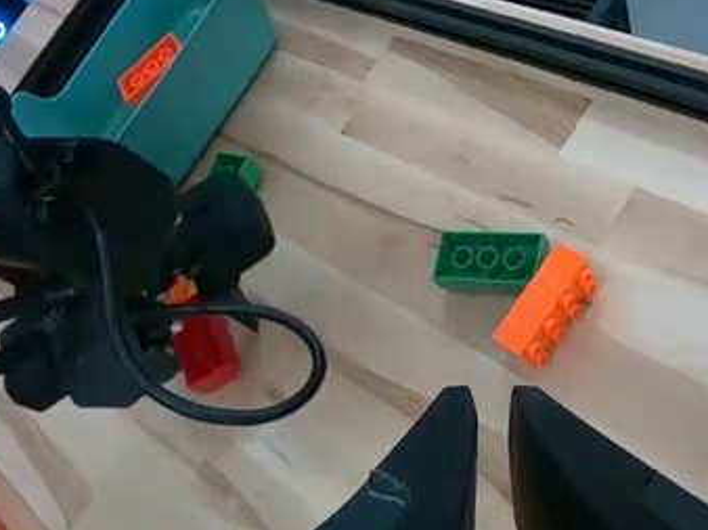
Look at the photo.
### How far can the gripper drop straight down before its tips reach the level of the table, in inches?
10.5 inches

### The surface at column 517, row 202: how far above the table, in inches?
0.0 inches

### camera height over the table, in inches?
14.6 inches

